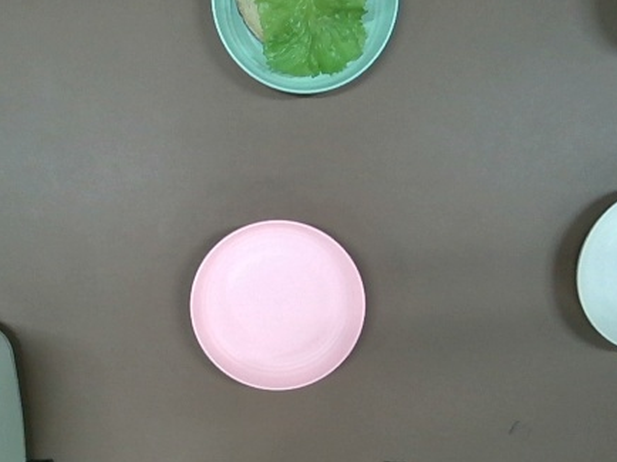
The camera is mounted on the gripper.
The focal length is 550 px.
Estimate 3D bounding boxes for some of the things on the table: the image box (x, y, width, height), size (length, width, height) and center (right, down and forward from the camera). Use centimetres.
- pink plate: [191, 220, 174, 171]; [19.4, 19.3, 1.6]; [-3.6, 8.7, 63.8] cm

